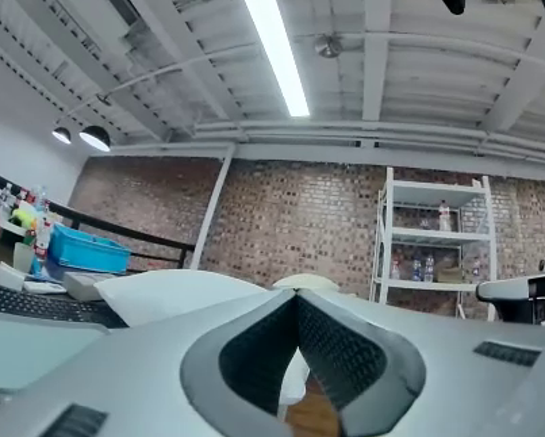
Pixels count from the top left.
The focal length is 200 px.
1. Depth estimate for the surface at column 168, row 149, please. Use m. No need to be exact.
3.5 m
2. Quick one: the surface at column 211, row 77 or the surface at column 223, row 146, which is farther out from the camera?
the surface at column 223, row 146
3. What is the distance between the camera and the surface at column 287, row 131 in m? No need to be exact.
2.4 m
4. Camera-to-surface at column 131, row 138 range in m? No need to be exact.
4.3 m
